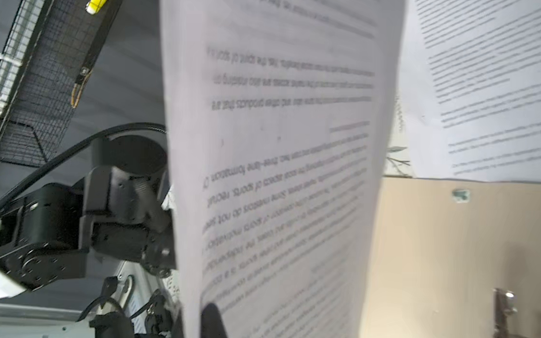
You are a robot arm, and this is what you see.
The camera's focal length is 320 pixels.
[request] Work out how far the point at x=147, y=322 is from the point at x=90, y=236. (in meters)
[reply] 0.405
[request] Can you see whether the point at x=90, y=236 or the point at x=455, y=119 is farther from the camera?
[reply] point at x=455, y=119
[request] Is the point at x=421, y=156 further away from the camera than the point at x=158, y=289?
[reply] no
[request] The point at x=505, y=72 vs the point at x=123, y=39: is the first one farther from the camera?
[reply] no
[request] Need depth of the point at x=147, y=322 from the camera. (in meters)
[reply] 0.612
